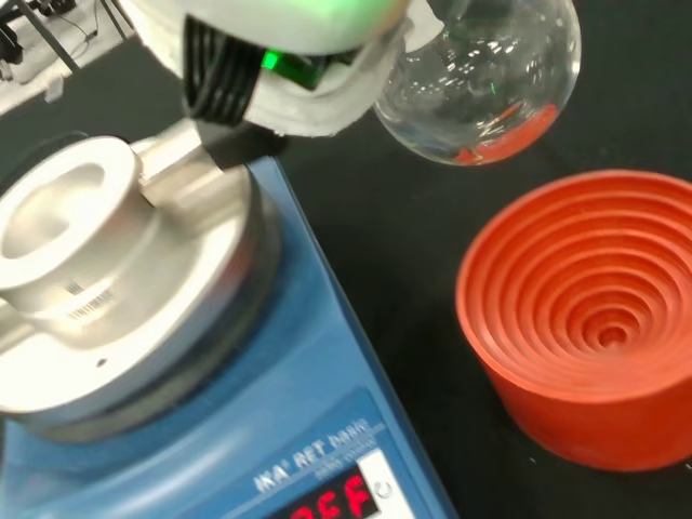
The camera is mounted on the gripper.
pixel (410, 167) range from camera = 14.9 inches
pixel (373, 188) depth = 14.9 inches
sensor-to-pixel (527, 175) distance = 13.3 inches
distance to pixel (434, 215) minus distance to pixel (87, 148) = 2.7 inches
depth of pixel (93, 276) = 9.7 inches
lens-to-pixel (279, 363) distance = 9.6 inches
